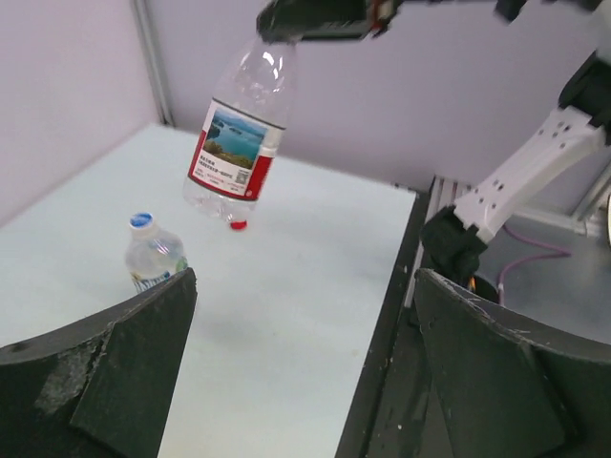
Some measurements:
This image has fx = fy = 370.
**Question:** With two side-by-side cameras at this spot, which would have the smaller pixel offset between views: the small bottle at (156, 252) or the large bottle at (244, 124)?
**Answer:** The small bottle

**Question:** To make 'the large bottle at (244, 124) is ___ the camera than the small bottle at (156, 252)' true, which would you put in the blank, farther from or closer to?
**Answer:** Closer to

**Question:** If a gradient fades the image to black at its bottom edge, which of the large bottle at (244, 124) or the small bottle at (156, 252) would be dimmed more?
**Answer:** The small bottle

